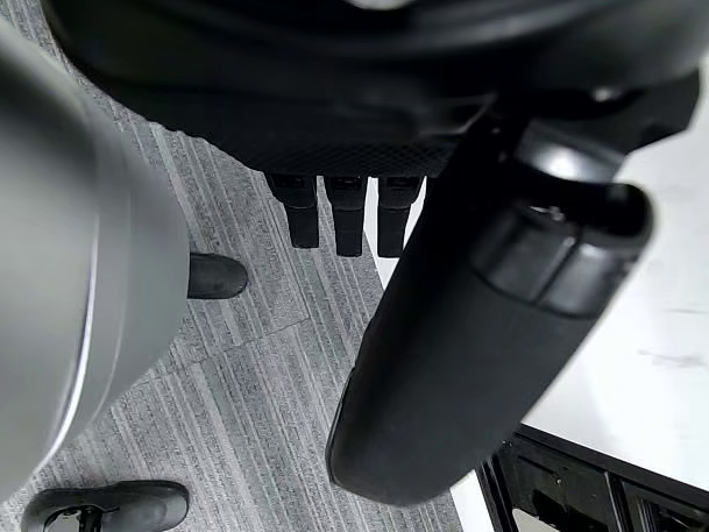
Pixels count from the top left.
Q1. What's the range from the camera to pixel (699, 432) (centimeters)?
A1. roughly 24.1 cm

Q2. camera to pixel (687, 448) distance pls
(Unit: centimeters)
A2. roughly 25.1 cm

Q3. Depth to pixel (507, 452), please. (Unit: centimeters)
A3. roughly 46.2 cm

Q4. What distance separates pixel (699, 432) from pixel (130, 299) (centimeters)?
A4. roughly 37.7 cm

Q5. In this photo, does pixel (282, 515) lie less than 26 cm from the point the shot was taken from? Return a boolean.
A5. false

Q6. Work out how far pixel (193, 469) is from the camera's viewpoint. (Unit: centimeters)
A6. roughly 50.5 cm

